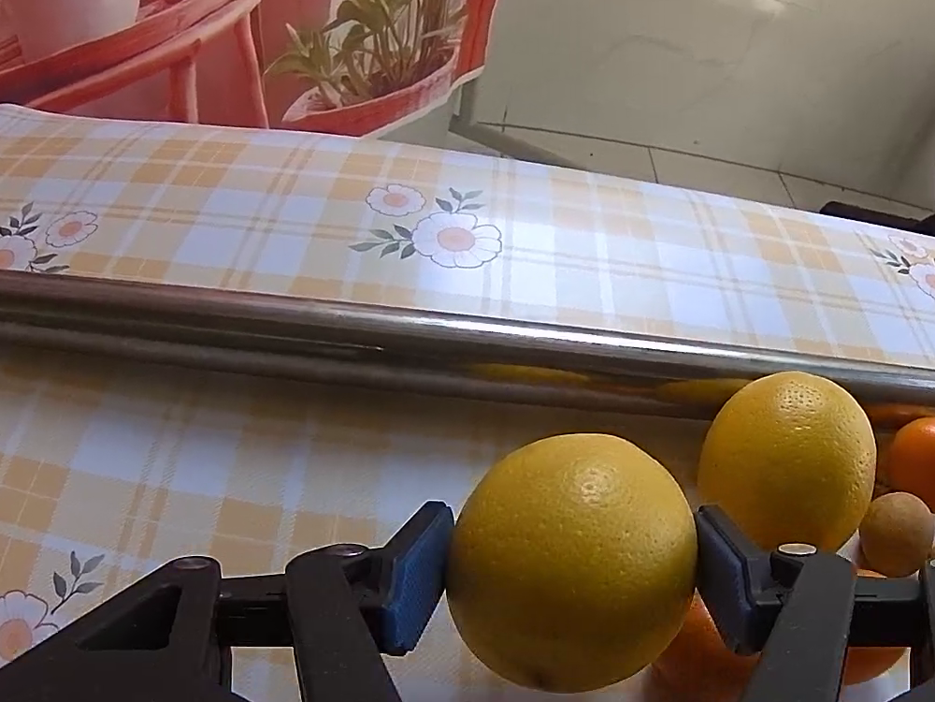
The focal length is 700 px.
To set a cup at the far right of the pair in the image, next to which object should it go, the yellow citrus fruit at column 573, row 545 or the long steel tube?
the yellow citrus fruit
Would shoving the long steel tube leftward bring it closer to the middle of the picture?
no
